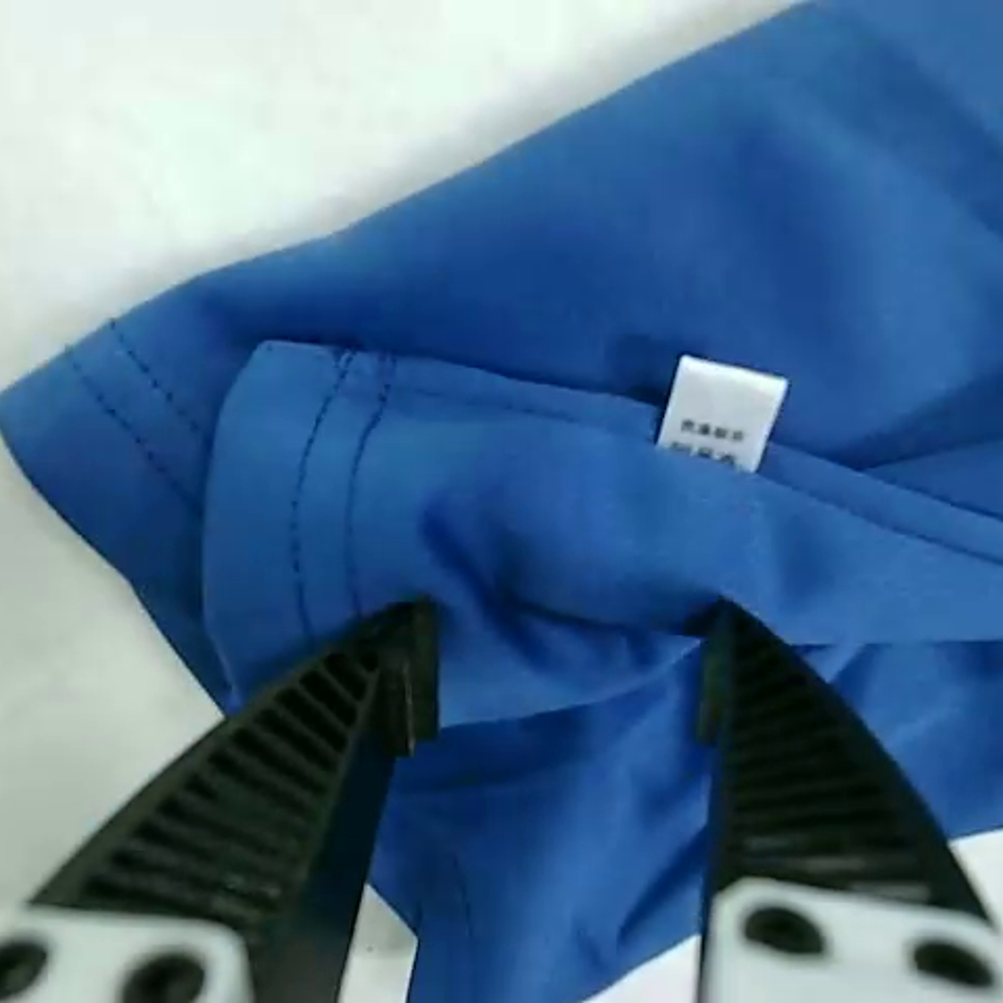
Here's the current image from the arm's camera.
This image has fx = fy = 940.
Q: Write the position of the label relative to the camera as x, y, z, in mm, using the axes x right, y up, z backward.
A: (34, 13, -132)
